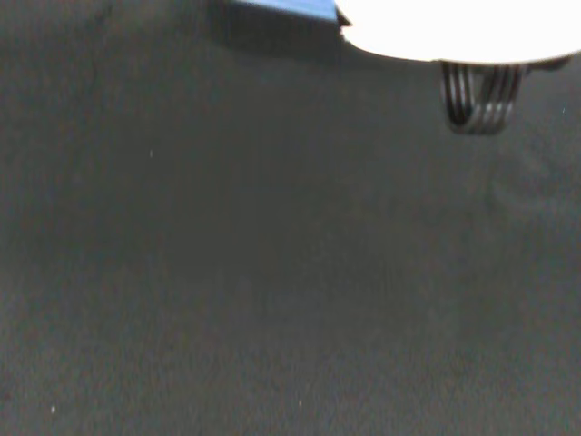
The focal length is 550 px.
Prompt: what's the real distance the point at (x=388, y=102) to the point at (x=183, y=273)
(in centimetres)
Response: In the real scene, the point at (x=388, y=102) and the point at (x=183, y=273) are separated by 15.5cm, point to point.

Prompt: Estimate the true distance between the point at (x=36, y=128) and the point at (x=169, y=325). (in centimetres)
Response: Taking depth into account, the point at (x=36, y=128) and the point at (x=169, y=325) are 13.7cm apart.

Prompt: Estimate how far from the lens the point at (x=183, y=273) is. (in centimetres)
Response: The distance from the camera to the point at (x=183, y=273) comes out to 31.7cm.

